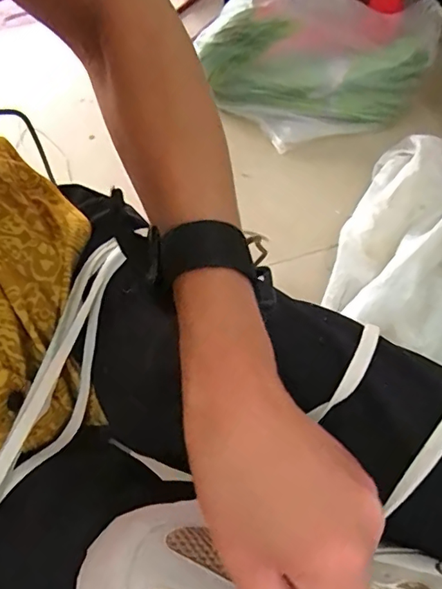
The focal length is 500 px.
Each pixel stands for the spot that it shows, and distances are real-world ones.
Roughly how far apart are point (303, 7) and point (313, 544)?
0.863m

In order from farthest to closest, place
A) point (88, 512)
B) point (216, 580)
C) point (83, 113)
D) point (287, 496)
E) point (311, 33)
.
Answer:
point (83, 113)
point (311, 33)
point (88, 512)
point (216, 580)
point (287, 496)

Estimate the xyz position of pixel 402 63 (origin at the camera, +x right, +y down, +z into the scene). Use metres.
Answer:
(0.309, -0.395, 0.872)

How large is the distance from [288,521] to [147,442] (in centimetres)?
19.1

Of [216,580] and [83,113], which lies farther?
[83,113]

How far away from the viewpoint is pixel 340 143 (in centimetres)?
90.0

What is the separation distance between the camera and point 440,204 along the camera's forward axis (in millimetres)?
723

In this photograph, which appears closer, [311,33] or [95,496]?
[95,496]

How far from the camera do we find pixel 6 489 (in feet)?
0.913

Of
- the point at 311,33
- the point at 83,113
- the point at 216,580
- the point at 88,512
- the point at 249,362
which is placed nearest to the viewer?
the point at 249,362

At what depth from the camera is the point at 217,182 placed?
0.232 m

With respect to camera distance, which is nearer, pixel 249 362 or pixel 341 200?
pixel 249 362

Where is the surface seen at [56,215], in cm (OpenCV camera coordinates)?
(-11.3, -5.5, 34.0)

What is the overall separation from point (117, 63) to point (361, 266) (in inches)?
18.38

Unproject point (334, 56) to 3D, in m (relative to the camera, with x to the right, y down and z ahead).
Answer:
(0.192, -0.406, 0.865)

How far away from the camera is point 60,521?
288 millimetres

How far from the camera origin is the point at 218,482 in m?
0.190

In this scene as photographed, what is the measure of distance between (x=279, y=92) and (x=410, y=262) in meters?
0.437

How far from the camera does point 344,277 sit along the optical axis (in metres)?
0.643

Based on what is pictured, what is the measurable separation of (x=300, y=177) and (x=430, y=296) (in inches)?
13.28

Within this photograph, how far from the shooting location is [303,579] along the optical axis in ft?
0.587

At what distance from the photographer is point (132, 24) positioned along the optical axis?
23.4 cm

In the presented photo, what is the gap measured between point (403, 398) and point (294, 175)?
68.6 centimetres
